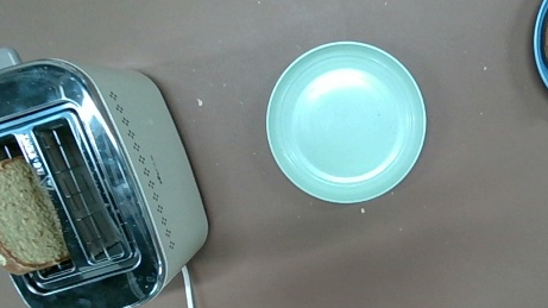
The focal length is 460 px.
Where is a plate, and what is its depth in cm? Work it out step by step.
Position in the image: (347, 107)
Edge pixels: (345, 42), (345, 202)
Size in the image = 202 − 42 = 160 px
Actual size ≈ 19.9 cm
Distance from the camera = focal length × actual size / size in the image = 460 × 19.9 / 160 = 57.2 cm
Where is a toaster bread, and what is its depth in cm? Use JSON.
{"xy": [12, 214], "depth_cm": 41.2}
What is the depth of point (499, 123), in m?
0.597
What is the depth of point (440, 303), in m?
0.651
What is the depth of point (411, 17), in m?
0.568
